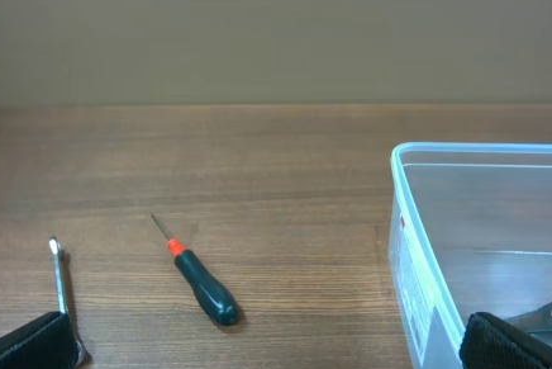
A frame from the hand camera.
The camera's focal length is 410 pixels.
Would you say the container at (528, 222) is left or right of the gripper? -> It's right for the container.
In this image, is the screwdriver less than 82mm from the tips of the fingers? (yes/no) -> No.
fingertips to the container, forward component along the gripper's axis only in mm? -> Looks like 211mm.
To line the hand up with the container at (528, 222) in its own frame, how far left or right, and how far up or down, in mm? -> Move 206mm right and 98mm down.
